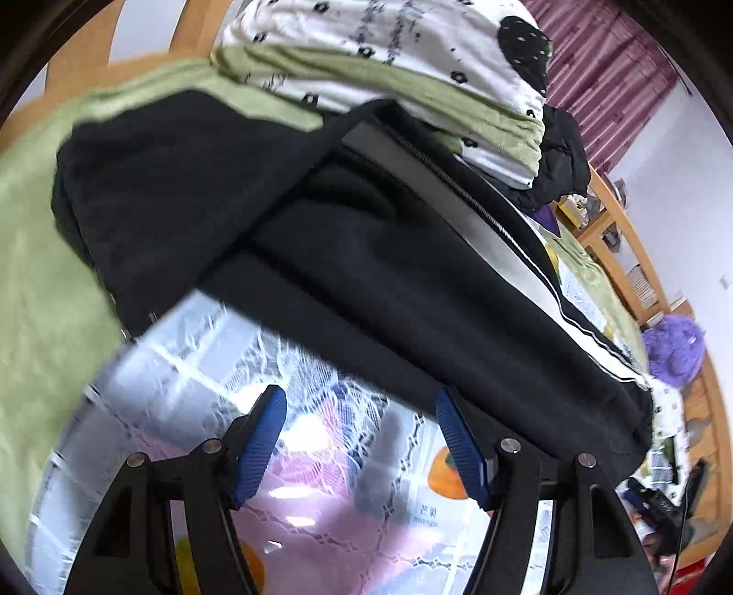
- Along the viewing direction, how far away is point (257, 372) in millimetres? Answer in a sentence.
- Relative to the camera, point (257, 372) sits at a depth of 125 millimetres.
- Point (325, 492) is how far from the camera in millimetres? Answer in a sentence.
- The camera is separated from point (325, 492) by 108 millimetres.
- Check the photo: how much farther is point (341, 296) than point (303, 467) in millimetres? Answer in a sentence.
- Taking point (303, 467) as the reference, point (341, 296) is farther away by 39 millimetres.
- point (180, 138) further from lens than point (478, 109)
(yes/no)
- No
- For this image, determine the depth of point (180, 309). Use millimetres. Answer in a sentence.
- The distance between the lens and point (180, 309) is 121 millimetres.
